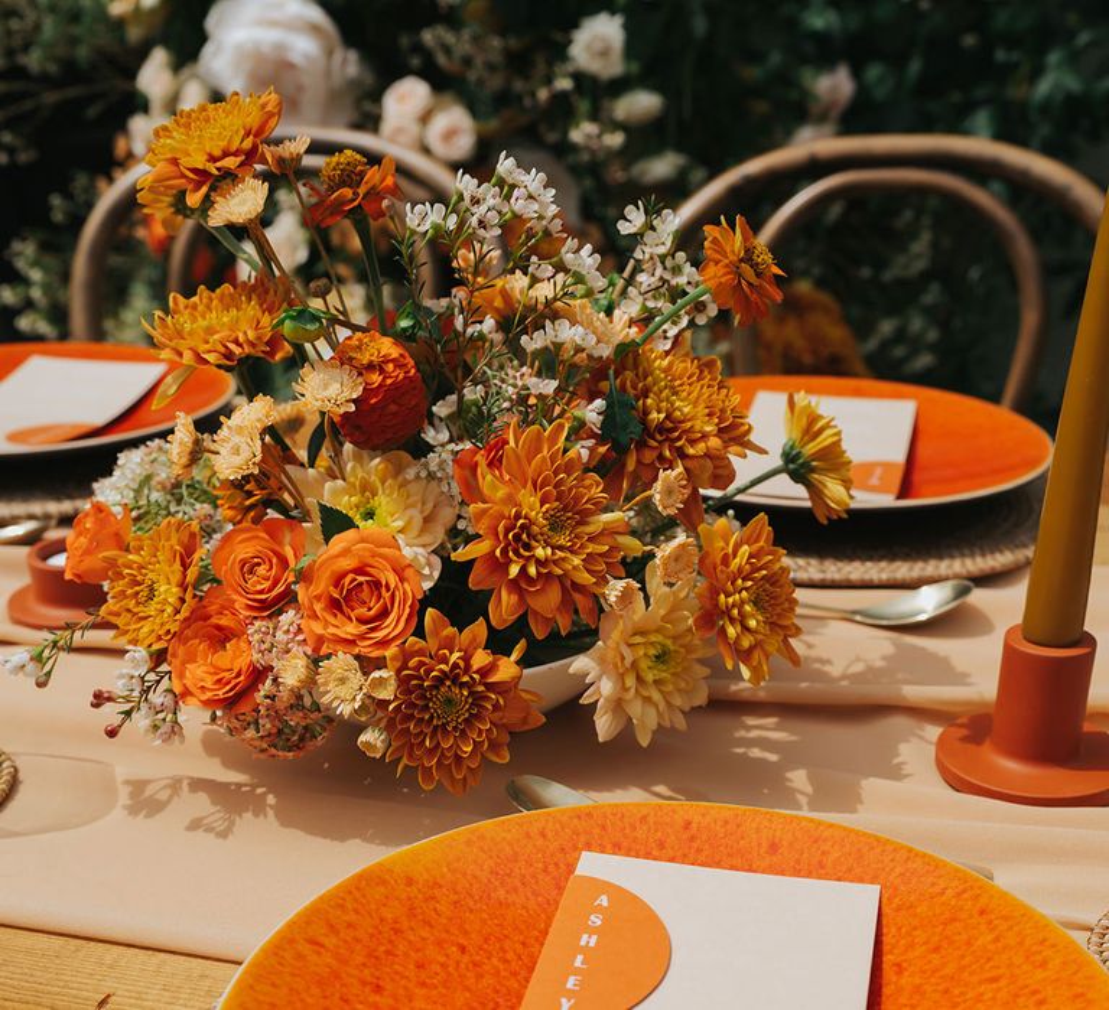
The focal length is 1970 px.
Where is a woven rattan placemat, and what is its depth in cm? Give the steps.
Location: (914, 540)
Edge pixels: (741, 517), (1036, 528)
Size in the image = sqrt((1036 - 741)**2 + (528 - 517)**2) = 295 px
Actual size ~ 18.1 cm
Distance = focal length * actual size / size in the image = 1970 * 18.1 / 295 = 120.9 cm
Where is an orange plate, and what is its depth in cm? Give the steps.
Location: (939, 439)
Edge pixels: (728, 381), (1046, 468)
Size in the image = sqrt((1046 - 728)**2 + (468 - 381)**2) = 330 px
Actual size ~ 21.9 cm
Distance = focal length * actual size / size in the image = 1970 * 21.9 / 330 = 130.7 cm
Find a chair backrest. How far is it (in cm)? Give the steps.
Location: (926, 175)
Edge pixels: (718, 175), (1096, 230)
Size in the image = sqrt((1096 - 718)**2 + (230 - 175)**2) = 382 px
Actual size ~ 33.5 cm
Distance = focal length * actual size / size in the image = 1970 * 33.5 / 382 = 172.8 cm
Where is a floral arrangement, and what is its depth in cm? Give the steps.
Location: (436, 472)
Edge pixels: (96, 489), (846, 466)
Size in the image = sqrt((846 - 96)**2 + (489 - 466)**2) = 750 px
Actual size ~ 35.7 cm
Distance = focal length * actual size / size in the image = 1970 * 35.7 / 750 = 93.8 cm
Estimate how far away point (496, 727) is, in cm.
90.6
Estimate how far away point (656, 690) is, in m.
0.94
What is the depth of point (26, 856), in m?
0.91
